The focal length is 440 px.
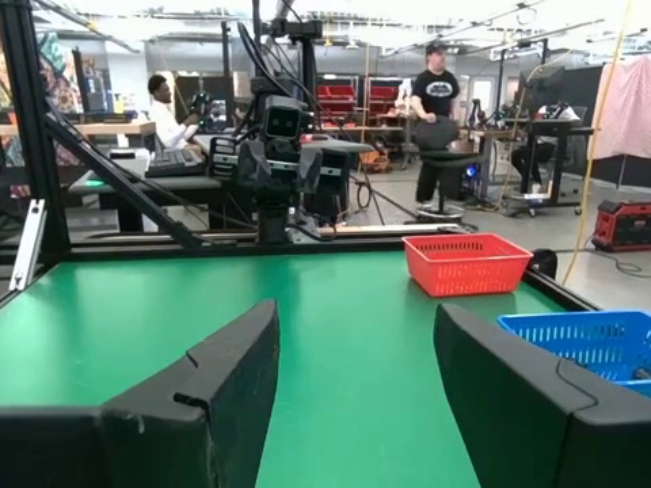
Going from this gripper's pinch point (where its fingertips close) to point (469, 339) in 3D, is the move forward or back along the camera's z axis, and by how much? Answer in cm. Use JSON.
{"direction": "back", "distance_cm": 2.5}

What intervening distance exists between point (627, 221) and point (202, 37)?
387.9 centimetres

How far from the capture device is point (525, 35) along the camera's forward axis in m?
4.54

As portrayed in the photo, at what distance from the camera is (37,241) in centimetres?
67.6

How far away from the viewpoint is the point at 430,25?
175.11 inches

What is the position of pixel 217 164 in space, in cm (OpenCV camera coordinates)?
(-14.1, -10.4, 57.1)

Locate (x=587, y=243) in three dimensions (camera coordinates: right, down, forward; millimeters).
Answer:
(1908, -4, 3200)

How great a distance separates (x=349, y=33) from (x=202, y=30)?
142.3 centimetres

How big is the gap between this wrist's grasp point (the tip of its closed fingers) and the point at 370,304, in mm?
531

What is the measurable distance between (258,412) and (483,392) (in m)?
0.04

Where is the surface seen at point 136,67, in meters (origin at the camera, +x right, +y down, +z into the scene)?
(-1.785, -1.669, 4.084)

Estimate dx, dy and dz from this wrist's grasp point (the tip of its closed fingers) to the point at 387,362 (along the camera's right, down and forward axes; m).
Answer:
(0.060, 0.114, 0.383)

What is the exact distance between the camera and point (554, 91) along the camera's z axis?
161.73 inches

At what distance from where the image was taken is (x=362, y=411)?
0.41 meters

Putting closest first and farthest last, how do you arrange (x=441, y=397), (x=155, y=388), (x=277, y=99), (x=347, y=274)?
(x=155, y=388), (x=441, y=397), (x=277, y=99), (x=347, y=274)

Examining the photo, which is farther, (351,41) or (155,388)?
(351,41)

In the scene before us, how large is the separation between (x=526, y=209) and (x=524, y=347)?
401.5 cm

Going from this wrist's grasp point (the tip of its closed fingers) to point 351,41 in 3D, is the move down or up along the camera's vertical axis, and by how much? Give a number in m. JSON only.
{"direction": "up", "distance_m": 2.054}

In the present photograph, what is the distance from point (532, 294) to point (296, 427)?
0.45m

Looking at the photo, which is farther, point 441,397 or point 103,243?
point 103,243

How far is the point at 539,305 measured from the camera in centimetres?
63.2

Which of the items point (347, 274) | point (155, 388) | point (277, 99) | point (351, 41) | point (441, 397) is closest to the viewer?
point (155, 388)

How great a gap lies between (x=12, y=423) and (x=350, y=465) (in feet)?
1.18

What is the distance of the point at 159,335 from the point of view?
0.54 meters

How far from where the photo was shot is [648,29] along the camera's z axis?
13.678 feet

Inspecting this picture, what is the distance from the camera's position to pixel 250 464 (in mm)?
79

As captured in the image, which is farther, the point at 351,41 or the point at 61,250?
the point at 351,41
